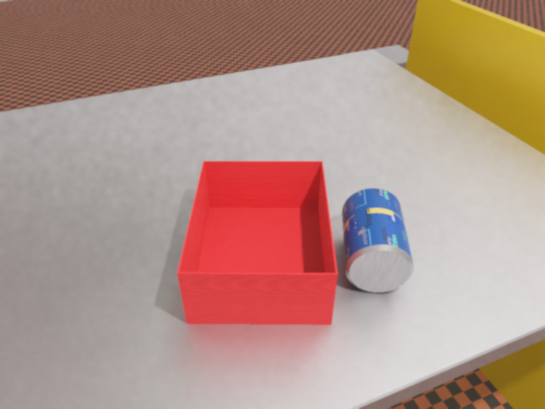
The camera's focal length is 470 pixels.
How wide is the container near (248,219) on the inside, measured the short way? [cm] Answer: 15.3 centimeters
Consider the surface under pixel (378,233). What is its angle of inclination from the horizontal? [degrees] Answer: 6°
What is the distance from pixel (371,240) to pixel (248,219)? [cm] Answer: 19.7 centimeters
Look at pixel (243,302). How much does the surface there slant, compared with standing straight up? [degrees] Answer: 0°
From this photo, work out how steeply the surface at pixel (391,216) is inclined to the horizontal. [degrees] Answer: 23°
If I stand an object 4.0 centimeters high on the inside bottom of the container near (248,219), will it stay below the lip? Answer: yes
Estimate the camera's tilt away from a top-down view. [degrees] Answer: 52°
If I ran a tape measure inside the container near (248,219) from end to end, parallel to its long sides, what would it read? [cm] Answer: 19.7 centimeters
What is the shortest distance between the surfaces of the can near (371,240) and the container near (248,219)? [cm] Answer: 1.7 centimeters
